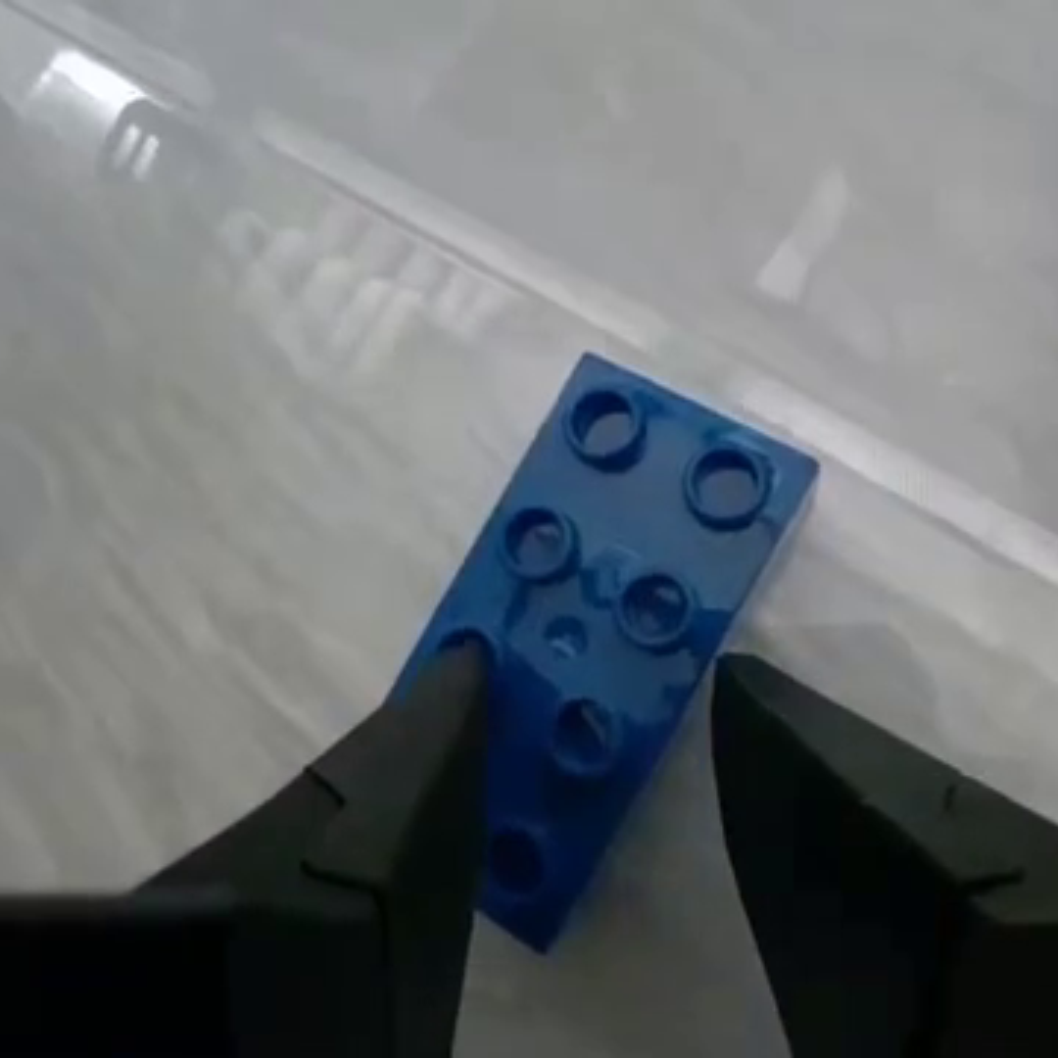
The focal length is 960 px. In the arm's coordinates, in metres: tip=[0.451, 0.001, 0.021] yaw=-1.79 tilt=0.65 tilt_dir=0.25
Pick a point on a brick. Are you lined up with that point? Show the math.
Brick: at (615, 615)
Spot straight below the gripper: (606, 697)
Offset right in the image: about 0.002 m
Offset up in the image: about 0.010 m
Image right, in the arm's axes = (cos(yaw), sin(yaw)) = (cos(-1.79), sin(-1.79)) = (-0.217, -0.976)
Image up, in the arm's axes = (-sin(yaw), cos(yaw)) = (0.976, -0.217)
Move = offset right * image right + offset up * image up = 0.002 * (-0.217, -0.976) + 0.010 * (0.976, -0.217) = (0.009, -0.004) m
New position = tip + move = (0.451, 0.001) + (0.009, -0.004) = (0.460, -0.003) m
Length of the move = sqrt(0.009^2 + (-0.004)^2) = 0.010 m
Lined up (within 0.02 m)? 0.010 < 0.02, so yes
